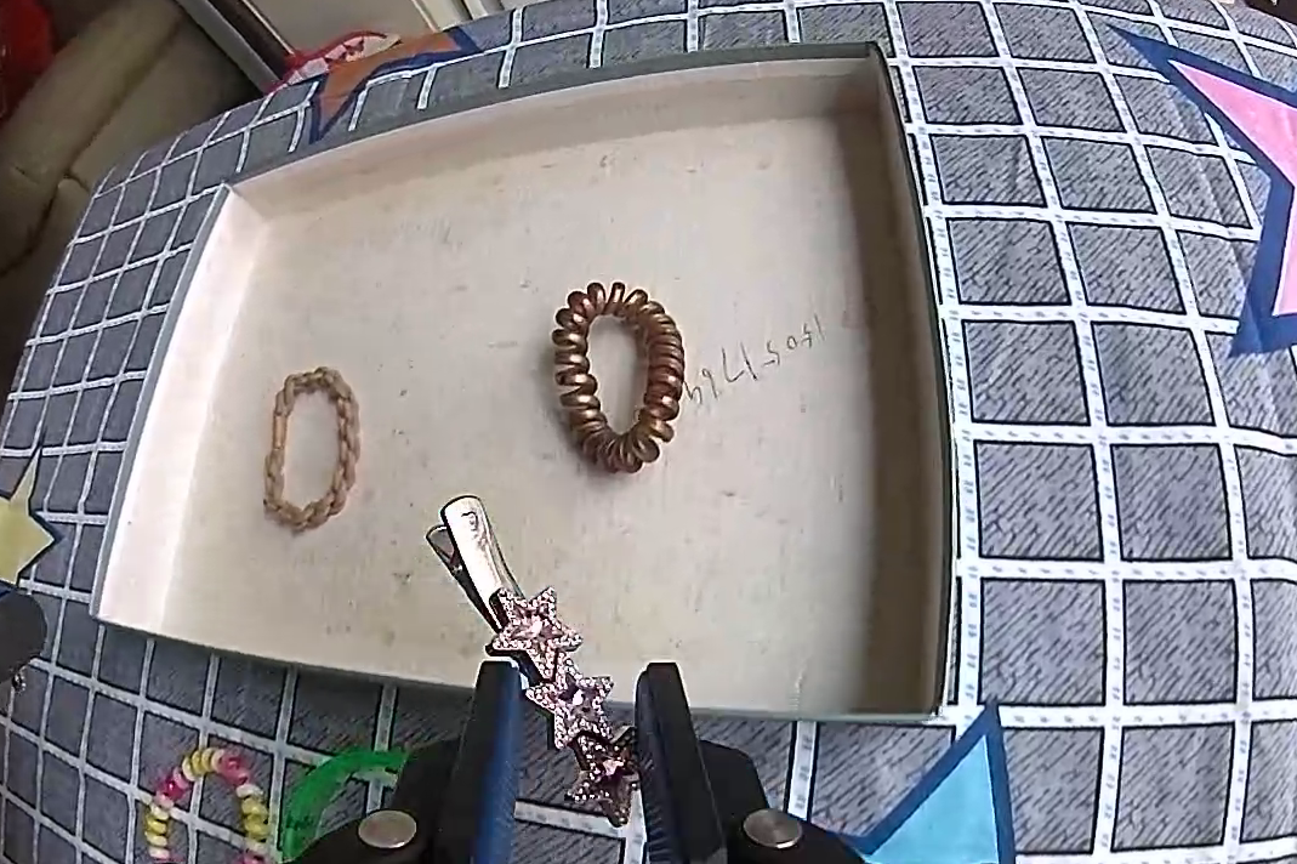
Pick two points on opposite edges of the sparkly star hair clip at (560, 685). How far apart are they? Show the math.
Physical size ~ 6.4 cm
Edges: (455, 500), (630, 808)
Size in the image = sqrt((630 - 455)**2 + (808 - 500)**2) = 354 px
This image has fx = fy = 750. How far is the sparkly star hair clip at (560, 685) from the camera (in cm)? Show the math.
Depth = focal length * physical size / size in the image = 750 * 6.4 / 354 = 13.6 cm
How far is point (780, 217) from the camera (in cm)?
22.9
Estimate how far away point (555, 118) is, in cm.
26.0
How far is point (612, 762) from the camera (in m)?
0.124
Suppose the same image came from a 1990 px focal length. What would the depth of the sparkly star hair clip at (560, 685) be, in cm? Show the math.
Depth = focal length * physical size / size in the image = 1990 * 6.4 / 354 = 36.0 cm
